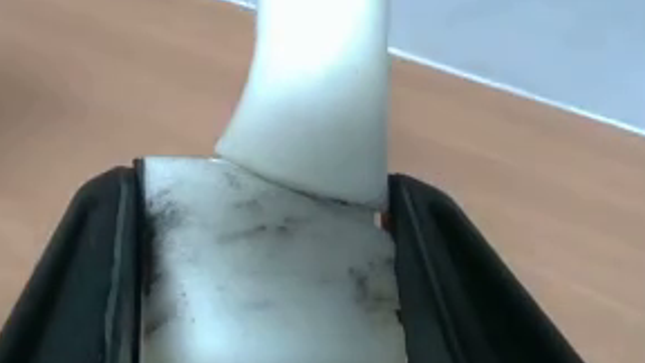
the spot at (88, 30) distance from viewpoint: 0.806 m
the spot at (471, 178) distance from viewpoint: 0.657 m
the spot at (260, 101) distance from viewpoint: 0.131 m
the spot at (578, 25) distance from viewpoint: 0.643 m
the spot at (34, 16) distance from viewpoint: 0.822 m
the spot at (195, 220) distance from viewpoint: 0.130 m
